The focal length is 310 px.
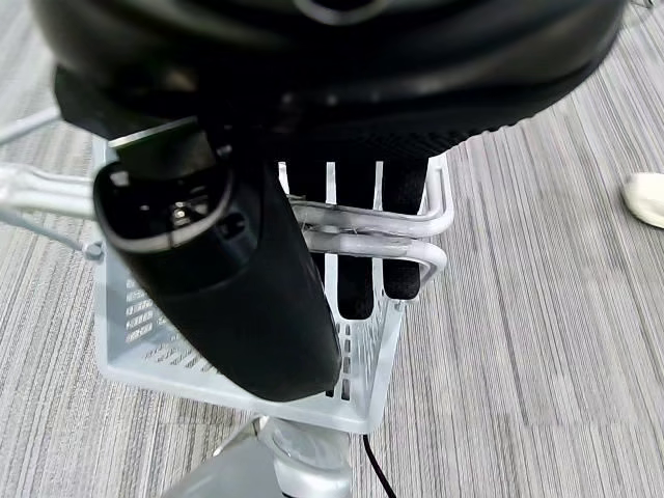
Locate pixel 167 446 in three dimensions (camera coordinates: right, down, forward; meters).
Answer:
(-0.276, 0.320, 0.531)

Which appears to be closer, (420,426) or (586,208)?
(420,426)

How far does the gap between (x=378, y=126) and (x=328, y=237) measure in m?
0.047

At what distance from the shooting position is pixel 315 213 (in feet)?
0.334

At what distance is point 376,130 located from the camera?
6.2cm

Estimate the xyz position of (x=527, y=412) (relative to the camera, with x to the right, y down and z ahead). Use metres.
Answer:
(0.355, 0.279, 0.564)

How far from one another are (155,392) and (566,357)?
771 mm

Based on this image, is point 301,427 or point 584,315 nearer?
point 301,427

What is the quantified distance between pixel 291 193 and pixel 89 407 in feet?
2.190

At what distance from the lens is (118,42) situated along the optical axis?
4.3 cm

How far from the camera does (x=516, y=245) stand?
0.691 m

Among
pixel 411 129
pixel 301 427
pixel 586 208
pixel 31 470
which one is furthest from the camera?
pixel 586 208

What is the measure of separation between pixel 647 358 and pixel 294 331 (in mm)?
840

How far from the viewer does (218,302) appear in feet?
0.187

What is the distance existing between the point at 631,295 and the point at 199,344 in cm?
88.2

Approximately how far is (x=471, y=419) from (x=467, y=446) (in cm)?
4.4

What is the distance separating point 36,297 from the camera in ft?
2.051

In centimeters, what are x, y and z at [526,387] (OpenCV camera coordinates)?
(36.3, 24.0, 58.0)

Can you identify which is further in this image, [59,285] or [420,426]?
[59,285]

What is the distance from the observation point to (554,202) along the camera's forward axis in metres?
0.734

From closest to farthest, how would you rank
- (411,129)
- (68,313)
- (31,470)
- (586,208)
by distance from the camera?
(411,129) → (31,470) → (68,313) → (586,208)

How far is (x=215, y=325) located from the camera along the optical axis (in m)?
0.061

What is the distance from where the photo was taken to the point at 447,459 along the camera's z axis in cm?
53.3
